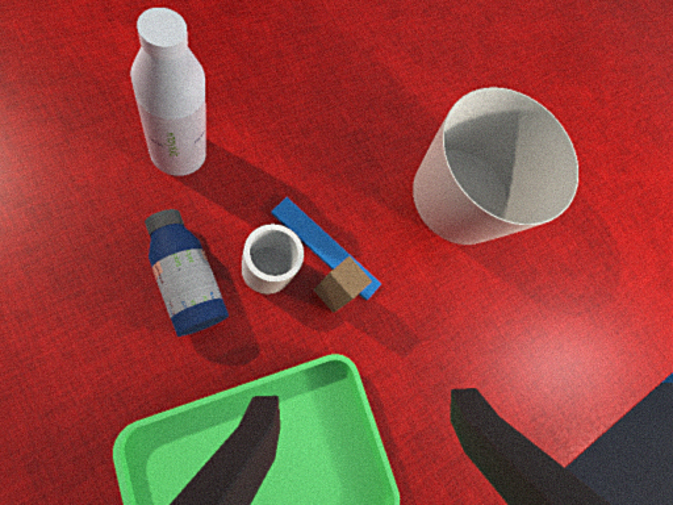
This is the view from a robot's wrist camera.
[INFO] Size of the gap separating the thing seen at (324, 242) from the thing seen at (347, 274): 4 mm
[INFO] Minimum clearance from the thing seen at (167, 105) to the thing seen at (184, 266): 46 mm
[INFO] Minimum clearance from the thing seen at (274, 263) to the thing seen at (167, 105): 92 mm
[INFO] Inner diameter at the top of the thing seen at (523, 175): 135 mm
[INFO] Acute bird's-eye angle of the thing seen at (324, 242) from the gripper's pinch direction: 43°
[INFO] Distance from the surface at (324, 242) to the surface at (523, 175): 227 mm
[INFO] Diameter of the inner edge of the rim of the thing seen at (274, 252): 40 mm
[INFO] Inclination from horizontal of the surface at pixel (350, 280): 0°
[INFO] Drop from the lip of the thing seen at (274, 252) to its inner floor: 48 mm
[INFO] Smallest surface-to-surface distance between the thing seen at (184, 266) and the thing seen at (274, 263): 25 mm
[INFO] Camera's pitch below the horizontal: 68°
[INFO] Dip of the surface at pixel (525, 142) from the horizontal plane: 82°
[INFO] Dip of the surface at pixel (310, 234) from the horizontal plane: 1°
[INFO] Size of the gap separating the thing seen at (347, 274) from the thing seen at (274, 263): 23 mm
